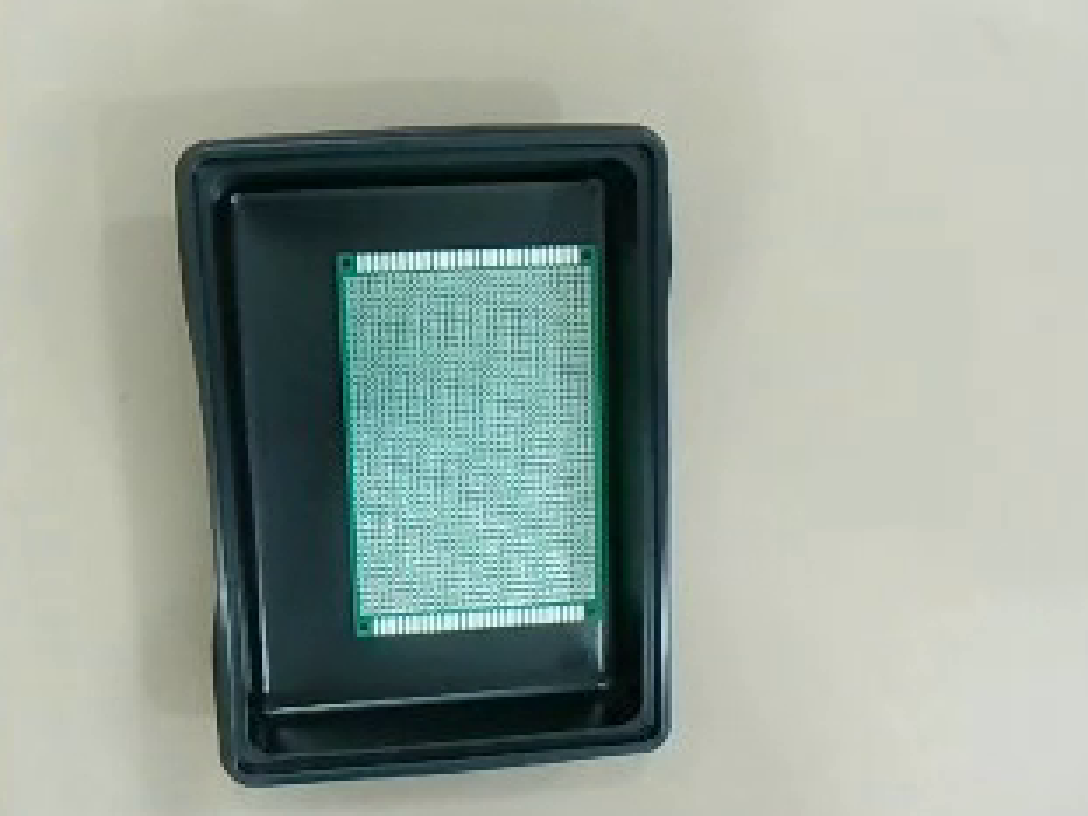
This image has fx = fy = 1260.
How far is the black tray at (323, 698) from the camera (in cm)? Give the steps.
Physical size ≈ 19.0 cm
Edge pixels: (419, 129), (454, 769)
Apparent size = √((454 - 419)² + (769 - 129)²) = 641 px
Distance = focal length × physical size / apparent size = 1260 × 19.0 / 641 = 37.3 cm
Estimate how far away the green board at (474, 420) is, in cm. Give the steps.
Physical size ≈ 12.0 cm
Edge pixels: (467, 248), (484, 630)
Apparent size = √((484 - 467)² + (630 - 248)²) = 382 px
Distance = focal length × physical size / apparent size = 1260 × 12.0 / 382 = 39.6 cm
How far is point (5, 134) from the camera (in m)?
0.361
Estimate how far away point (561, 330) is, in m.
0.382
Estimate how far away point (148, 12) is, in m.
0.357
